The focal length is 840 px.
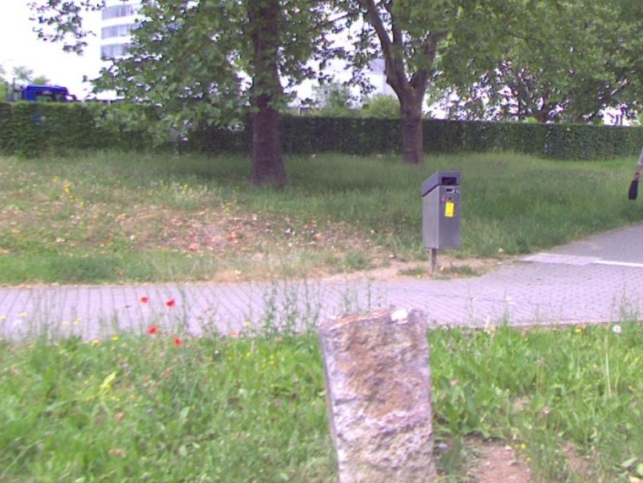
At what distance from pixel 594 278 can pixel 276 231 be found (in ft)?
14.0

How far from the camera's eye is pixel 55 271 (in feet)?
28.6

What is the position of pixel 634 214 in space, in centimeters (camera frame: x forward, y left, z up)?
(1631, -622, 51)

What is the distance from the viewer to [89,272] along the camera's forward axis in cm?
882

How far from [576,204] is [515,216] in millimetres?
2811

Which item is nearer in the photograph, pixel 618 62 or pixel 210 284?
pixel 210 284

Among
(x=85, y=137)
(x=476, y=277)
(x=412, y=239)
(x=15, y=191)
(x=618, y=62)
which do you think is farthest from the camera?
(x=618, y=62)

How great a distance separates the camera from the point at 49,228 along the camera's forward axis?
10.5 metres

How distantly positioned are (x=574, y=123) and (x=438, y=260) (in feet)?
86.2

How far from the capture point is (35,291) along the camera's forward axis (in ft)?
26.0

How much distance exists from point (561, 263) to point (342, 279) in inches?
123

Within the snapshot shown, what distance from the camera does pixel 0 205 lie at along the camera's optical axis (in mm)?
11356

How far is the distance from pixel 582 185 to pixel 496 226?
7186 millimetres

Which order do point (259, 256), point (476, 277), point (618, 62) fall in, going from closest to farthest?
1. point (476, 277)
2. point (259, 256)
3. point (618, 62)

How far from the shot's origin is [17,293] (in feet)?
26.0

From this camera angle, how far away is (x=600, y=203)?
1737 centimetres

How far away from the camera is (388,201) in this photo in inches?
551

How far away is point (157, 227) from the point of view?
11191 millimetres

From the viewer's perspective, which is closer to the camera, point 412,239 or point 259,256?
point 259,256

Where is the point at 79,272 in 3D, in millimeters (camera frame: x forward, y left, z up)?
(8714, 2434, -285)

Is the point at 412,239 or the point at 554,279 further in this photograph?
the point at 412,239

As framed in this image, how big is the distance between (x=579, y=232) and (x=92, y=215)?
7.63 metres

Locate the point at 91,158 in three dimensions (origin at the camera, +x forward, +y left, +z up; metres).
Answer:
(20.17, 5.43, 1.92)
